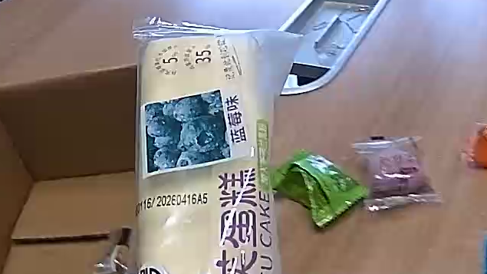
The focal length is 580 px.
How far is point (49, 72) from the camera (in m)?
0.667
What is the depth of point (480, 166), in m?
0.388
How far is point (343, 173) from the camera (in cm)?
39.7
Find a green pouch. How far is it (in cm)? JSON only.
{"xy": [308, 176], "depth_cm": 39.2}
